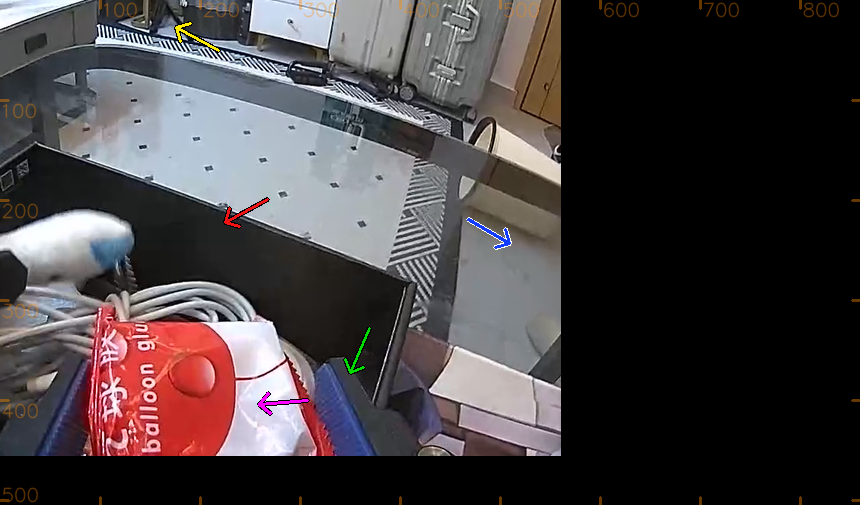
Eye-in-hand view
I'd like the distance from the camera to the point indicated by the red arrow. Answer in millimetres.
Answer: 177
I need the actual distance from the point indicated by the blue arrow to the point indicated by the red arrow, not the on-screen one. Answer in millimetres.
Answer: 271
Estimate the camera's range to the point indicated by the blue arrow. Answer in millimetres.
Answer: 349
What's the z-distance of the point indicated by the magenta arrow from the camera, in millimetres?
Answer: 103
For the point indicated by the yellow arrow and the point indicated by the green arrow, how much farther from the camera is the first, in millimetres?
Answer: 1983
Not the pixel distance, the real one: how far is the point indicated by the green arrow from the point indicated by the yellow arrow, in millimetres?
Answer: 2283
